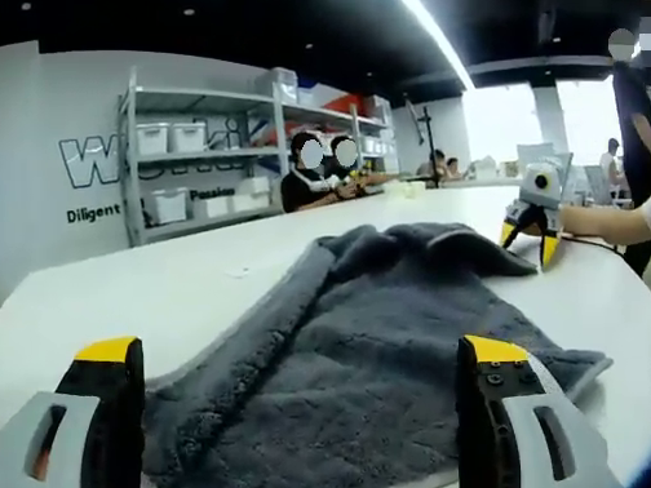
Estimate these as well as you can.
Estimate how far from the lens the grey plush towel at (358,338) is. 8 inches from the camera.
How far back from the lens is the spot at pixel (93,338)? The depth is 8 inches.
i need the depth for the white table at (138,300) Roughly 13 inches from the viewpoint.
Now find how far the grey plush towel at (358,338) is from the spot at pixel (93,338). Estimated: 11 inches.
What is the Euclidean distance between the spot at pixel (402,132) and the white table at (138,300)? They're about 240 inches apart.
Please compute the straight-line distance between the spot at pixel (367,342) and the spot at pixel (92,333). About 12 inches apart.
